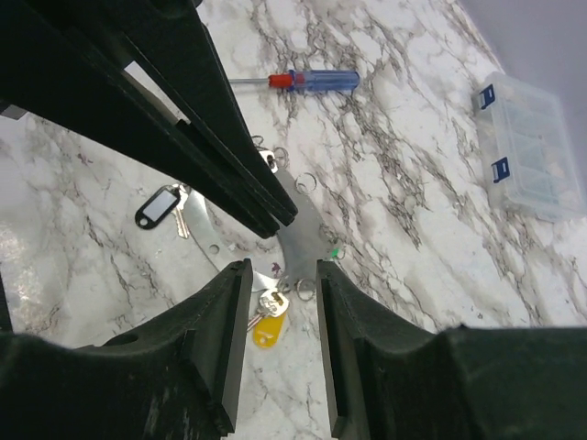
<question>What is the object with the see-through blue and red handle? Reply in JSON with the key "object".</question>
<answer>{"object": "screwdriver"}</answer>
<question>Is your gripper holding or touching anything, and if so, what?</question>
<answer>No, it doesn't appear to be holding anything.</answer>
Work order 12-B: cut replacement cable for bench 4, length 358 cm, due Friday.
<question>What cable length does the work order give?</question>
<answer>358 cm</answer>
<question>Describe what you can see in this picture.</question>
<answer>Black gripper fingers reach over a marbled surface holding keys with black and yellow tags, a screwdriver, a clear plastic case with blue latches and some flat grey and pale pieces.</answer>
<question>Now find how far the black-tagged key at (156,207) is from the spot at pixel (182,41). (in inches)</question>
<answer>The distance of the spot at pixel (182,41) from the black-tagged key at (156,207) is about 10.6 inches.</answer>
